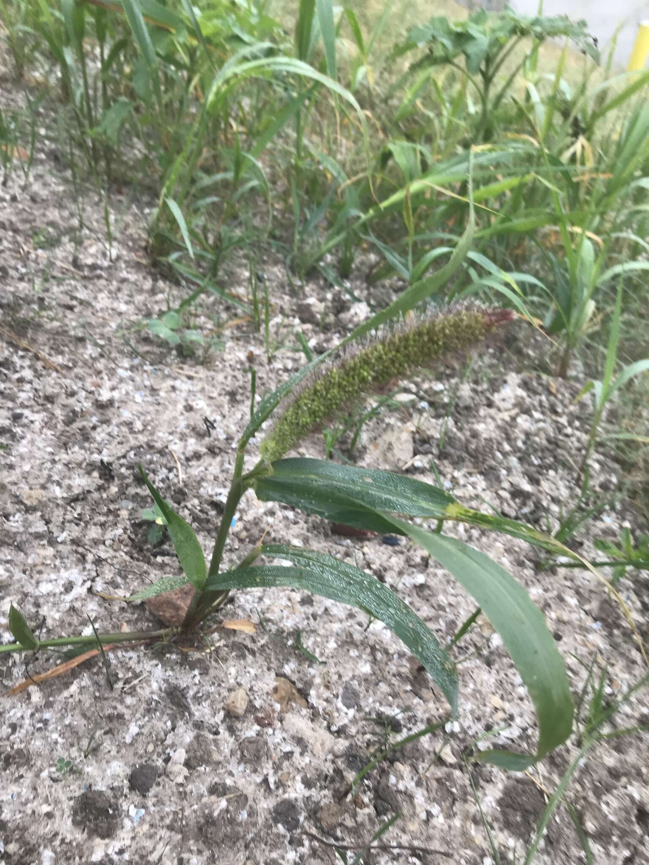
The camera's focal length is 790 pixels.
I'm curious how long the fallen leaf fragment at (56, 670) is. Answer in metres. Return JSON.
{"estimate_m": 0.040}
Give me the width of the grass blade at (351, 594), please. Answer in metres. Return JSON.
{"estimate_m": 0.011}
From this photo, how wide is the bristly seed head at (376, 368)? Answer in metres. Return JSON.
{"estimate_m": 0.015}
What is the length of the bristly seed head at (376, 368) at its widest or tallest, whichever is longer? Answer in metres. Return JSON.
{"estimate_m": 0.084}
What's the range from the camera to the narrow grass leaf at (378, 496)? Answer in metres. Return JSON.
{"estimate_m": 0.245}
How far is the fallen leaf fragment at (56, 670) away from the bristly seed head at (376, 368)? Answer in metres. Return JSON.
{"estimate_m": 0.148}
